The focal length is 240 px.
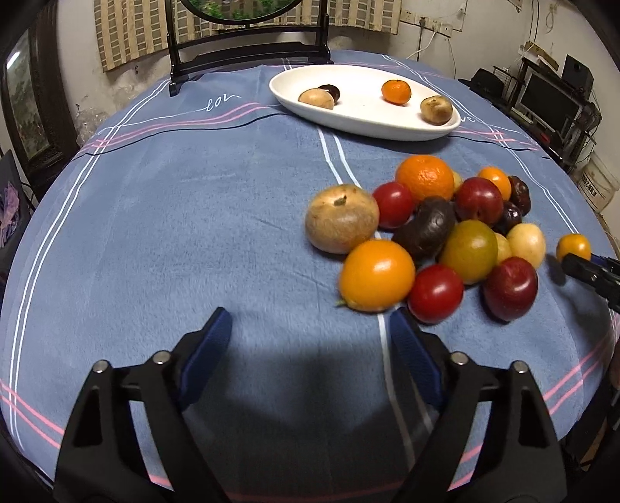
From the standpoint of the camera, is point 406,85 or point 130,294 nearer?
point 130,294

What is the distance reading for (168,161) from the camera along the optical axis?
19.7cm

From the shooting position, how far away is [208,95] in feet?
0.992

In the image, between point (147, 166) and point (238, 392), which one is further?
point (147, 166)

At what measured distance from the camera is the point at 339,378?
100mm

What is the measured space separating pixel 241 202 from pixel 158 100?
38.4cm

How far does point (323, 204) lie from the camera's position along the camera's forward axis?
129 mm

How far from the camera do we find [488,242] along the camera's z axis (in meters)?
0.111

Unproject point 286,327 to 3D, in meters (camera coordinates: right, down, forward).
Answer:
(-0.012, 0.041, 0.114)

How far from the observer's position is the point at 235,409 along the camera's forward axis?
8.8 cm

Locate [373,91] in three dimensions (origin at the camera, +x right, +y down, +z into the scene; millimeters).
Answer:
(101, -246, 312)

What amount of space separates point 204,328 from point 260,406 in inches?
1.78

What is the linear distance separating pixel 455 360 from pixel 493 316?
8.4cm

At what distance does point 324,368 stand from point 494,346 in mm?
106

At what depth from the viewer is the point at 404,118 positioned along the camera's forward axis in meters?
0.261

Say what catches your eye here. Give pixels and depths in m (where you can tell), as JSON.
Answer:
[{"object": "long white plate", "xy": [368, 115]}, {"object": "small orange fruit", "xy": [573, 247]}, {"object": "tan round fruit", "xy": [341, 218], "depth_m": 0.123}, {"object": "big orange-yellow fruit", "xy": [377, 274], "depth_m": 0.104}, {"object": "red tomato", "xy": [434, 293], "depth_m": 0.102}, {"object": "blue tablecloth", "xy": [174, 231], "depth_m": 0.148}]

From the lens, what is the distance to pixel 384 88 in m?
0.279

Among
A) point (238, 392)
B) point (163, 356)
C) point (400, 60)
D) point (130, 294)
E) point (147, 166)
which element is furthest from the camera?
point (400, 60)
